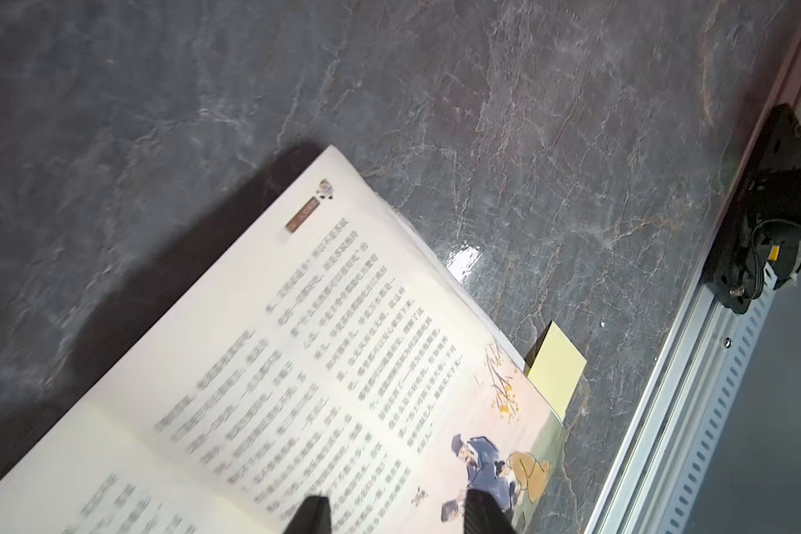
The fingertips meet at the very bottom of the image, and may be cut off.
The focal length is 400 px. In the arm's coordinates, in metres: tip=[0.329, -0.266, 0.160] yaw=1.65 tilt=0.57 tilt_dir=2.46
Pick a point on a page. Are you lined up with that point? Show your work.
Page: pixel (312, 377)
Going straight down, the gripper lands at: (303, 375)
Error right in the picture ~ 0.005 m
Error up in the picture ~ -0.001 m
Picture right, in the arm's axes = (cos(yaw), sin(yaw)) = (cos(1.65), sin(1.65)) = (-0.079, 0.997)
Picture up, in the arm's axes = (-sin(yaw), cos(yaw)) = (-0.997, -0.079)
Move = error right * picture right + error up * picture up = 0.005 * (-0.079, 0.997) + (-0.001) * (-0.997, -0.079) = (0.001, 0.005) m
Target = tip + move = (0.329, -0.266) + (0.001, 0.005) = (0.330, -0.261) m
Length of the move = sqrt(0.001**2 + 0.005**2) = 0.005 m
Lined up (within 0.02 m)? 0.005 < 0.02, so yes
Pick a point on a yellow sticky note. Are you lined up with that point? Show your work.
Yellow sticky note: pixel (556, 369)
Going straight down, the gripper lands at: (303, 375)
Error right in the picture ~ 0.197 m
Error up in the picture ~ -0.027 m
Picture right, in the arm's axes = (cos(yaw), sin(yaw)) = (cos(1.65), sin(1.65)) = (-0.079, 0.997)
Picture up, in the arm's axes = (-sin(yaw), cos(yaw)) = (-0.997, -0.079)
Move = error right * picture right + error up * picture up = 0.197 * (-0.079, 0.997) + (-0.027) * (-0.997, -0.079) = (0.011, 0.199) m
Target = tip + move = (0.329, -0.266) + (0.011, 0.199) = (0.340, -0.067) m
Length of the move = sqrt(0.011**2 + 0.199**2) = 0.199 m
Lined up (within 0.02 m)? 0.199 >= 0.02, so no
